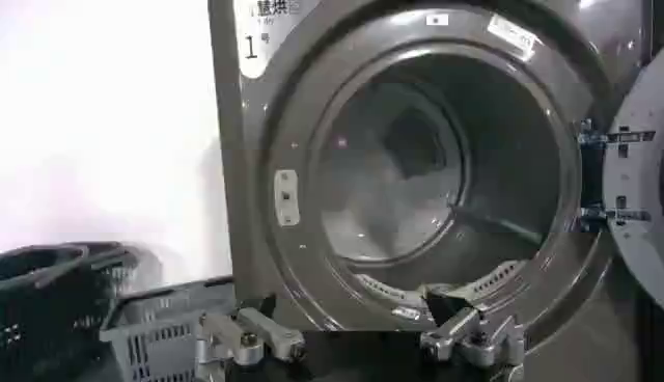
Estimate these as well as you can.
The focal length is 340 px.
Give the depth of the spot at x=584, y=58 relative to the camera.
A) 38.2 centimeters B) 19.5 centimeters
B
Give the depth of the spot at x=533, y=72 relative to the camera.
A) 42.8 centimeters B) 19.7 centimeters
B
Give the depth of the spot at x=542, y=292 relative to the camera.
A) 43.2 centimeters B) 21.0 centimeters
B
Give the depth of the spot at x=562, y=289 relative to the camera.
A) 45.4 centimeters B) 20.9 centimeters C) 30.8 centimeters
B
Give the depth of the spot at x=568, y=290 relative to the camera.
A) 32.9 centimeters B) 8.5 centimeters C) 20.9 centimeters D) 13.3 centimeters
C
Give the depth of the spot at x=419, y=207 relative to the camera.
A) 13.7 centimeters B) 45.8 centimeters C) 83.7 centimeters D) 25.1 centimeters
D
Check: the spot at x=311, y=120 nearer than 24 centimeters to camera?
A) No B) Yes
B
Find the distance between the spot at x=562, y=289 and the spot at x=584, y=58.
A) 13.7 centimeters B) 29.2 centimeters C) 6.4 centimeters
A
